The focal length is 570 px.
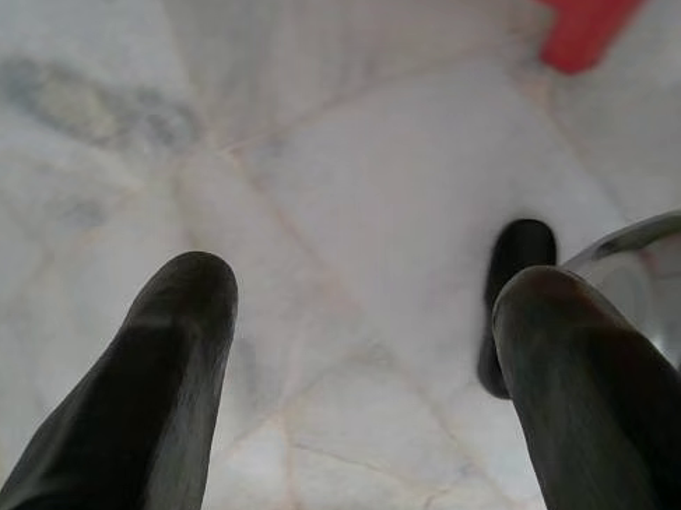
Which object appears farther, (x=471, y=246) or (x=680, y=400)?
(x=471, y=246)

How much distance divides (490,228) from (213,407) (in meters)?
0.588

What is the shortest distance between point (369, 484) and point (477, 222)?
1.106 feet

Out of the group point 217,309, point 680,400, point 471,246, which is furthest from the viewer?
point 471,246

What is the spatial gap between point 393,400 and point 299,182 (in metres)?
0.281

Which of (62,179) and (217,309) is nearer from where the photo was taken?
(217,309)

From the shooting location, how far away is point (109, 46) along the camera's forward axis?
704mm

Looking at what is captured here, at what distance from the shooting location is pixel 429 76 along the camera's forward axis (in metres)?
0.644

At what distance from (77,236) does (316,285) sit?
32.2 centimetres

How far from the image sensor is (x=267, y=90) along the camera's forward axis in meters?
0.674

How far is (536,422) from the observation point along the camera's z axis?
0.087 meters

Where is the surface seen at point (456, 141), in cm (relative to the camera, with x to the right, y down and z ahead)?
(13.0, -12.7, 64.3)

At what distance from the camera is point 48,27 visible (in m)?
0.719

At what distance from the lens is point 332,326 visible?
26.65 inches

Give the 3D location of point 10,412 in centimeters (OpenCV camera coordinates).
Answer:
(-45.8, 21.9, 76.7)

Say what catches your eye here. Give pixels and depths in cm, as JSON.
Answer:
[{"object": "floor", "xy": [85, 104], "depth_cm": 71.3}]

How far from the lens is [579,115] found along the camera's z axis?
2.044 ft

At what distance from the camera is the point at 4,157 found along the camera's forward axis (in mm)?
739
